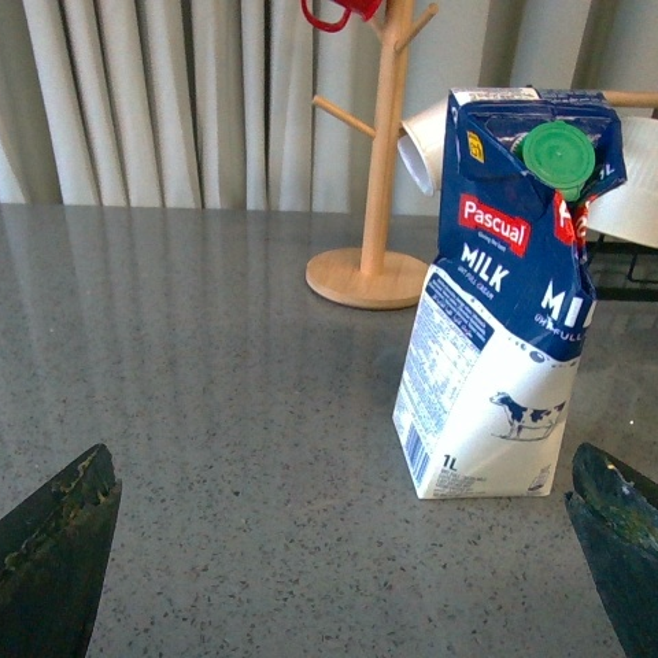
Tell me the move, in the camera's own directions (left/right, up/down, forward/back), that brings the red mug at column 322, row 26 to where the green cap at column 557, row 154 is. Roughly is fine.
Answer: Right by 8 centimetres, down by 18 centimetres, back by 22 centimetres.
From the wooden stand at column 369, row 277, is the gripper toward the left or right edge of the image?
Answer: Left.
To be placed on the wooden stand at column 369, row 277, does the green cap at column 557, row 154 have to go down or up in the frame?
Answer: Down.
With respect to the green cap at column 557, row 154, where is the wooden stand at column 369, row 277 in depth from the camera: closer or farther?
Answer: Farther.
